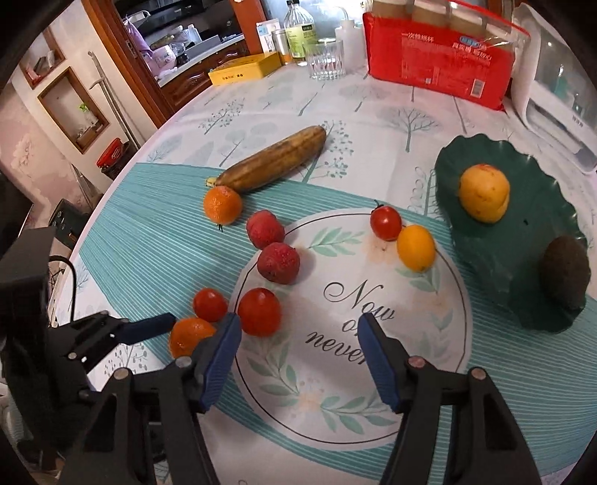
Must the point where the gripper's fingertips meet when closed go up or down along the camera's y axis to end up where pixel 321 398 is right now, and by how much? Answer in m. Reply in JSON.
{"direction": "down", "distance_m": 0.068}

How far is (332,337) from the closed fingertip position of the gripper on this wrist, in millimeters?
47

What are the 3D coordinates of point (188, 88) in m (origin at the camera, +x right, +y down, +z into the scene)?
(-0.698, -1.062, 1.021)

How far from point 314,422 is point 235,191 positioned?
0.226 meters

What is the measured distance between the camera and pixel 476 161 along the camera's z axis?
186mm

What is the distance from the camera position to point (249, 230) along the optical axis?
0.622ft

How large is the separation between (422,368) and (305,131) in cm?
24.6

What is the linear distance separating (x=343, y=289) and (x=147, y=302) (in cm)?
20.7

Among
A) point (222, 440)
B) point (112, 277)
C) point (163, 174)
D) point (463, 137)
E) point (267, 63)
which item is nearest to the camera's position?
point (222, 440)

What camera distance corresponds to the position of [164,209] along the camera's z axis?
0.879 feet

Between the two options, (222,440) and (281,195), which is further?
(281,195)

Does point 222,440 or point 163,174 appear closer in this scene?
point 222,440

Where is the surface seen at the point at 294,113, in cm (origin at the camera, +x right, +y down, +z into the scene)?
(-0.7, -22.1, 30.4)

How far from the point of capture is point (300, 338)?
166 millimetres

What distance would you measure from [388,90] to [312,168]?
0.256 metres

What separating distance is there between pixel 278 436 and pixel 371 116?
1.259 feet

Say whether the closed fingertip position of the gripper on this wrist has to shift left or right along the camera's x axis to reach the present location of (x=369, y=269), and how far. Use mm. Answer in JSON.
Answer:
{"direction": "right", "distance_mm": 56}

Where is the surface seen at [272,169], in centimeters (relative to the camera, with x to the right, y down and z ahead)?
(-2.8, -8.9, 22.0)

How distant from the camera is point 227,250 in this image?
0.215 m

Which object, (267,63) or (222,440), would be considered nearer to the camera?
(222,440)

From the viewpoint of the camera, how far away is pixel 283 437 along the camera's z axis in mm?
133

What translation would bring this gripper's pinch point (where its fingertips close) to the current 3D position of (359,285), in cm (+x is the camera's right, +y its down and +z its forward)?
(4.6, -1.4, 4.6)

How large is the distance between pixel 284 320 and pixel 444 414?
0.503 feet

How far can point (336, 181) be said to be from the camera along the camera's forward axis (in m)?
0.226

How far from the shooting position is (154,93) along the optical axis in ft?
2.607

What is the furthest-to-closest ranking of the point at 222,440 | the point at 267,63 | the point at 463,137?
1. the point at 267,63
2. the point at 463,137
3. the point at 222,440

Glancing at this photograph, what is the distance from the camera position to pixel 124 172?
0.374 metres
